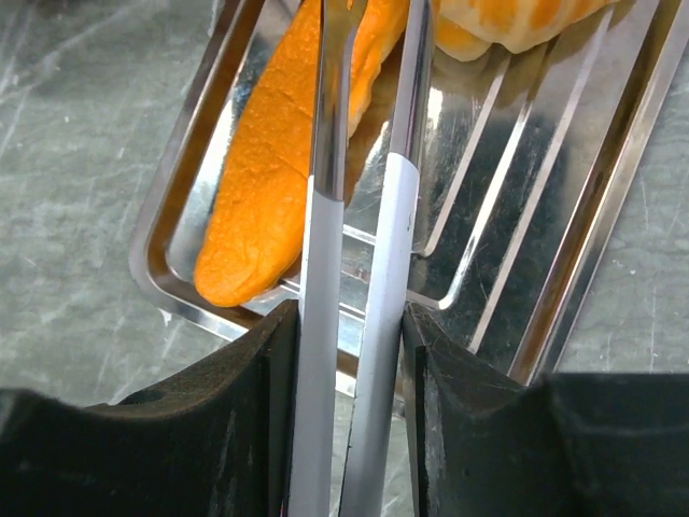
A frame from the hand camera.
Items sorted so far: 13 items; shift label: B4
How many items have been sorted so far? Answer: 13 items
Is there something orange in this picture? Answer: Yes, there is a long orange item that looks like bread.
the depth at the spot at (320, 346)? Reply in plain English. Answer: About 0.129 meters from the camera.
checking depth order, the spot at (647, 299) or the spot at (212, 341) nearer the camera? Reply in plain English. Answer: The spot at (647, 299), I think.
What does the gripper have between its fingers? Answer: Tongs with pale grey handles
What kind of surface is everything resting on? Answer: It's resting on a grey, scuffed surface with pale scratches and marks.
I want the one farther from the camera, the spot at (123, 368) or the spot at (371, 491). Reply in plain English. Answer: the spot at (123, 368)
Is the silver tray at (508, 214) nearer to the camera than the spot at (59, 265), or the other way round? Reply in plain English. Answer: The silver tray at (508, 214) is in front.
